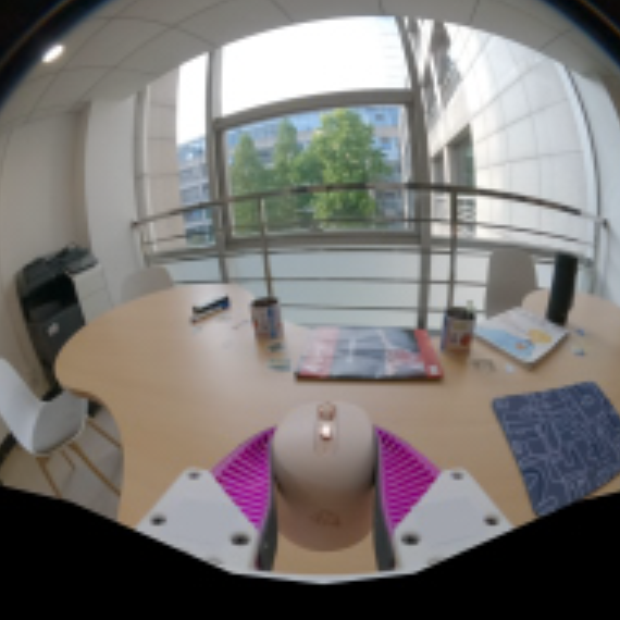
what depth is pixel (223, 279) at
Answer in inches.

91.3 in

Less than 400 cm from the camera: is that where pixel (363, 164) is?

Yes

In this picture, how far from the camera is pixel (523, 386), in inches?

16.1 in

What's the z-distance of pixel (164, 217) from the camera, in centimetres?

227.3 cm

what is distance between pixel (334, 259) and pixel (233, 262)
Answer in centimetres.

83.8 cm

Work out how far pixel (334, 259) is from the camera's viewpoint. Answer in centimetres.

198.8 cm

